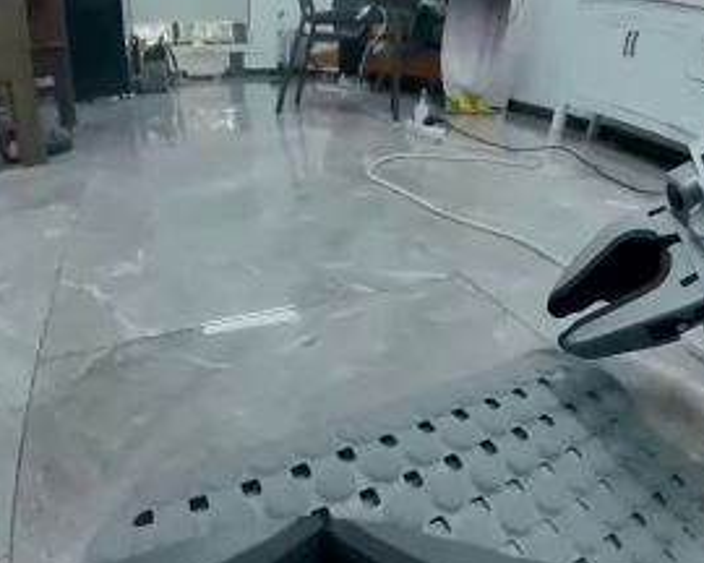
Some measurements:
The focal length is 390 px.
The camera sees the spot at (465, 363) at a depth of 29 cm.
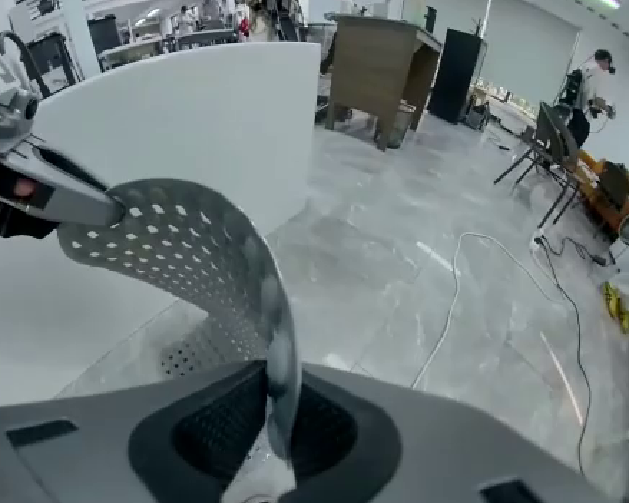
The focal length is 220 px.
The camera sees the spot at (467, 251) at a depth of 86 cm.
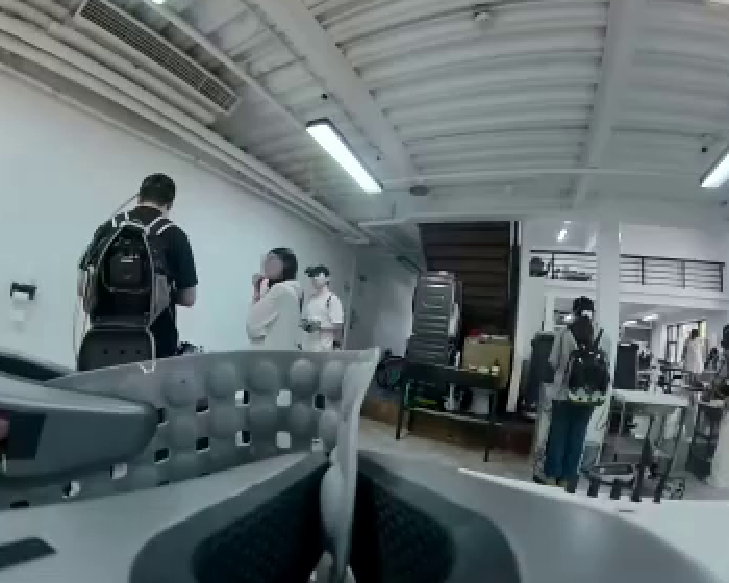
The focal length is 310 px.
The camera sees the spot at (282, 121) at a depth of 259 cm.
